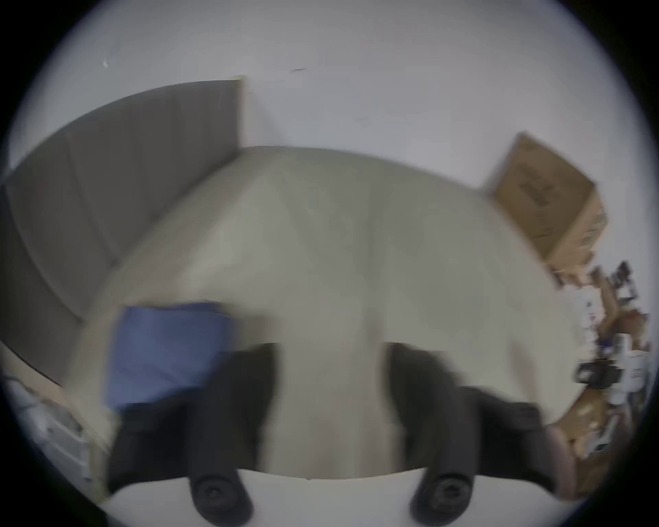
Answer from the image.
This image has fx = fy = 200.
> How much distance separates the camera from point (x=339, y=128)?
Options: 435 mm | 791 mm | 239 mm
791 mm
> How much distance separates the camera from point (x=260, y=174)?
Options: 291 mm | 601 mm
601 mm
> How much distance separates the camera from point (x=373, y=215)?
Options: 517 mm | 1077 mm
517 mm
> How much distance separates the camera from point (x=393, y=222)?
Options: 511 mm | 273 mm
511 mm
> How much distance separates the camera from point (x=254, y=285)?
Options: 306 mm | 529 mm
306 mm
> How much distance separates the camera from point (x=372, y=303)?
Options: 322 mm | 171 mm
322 mm
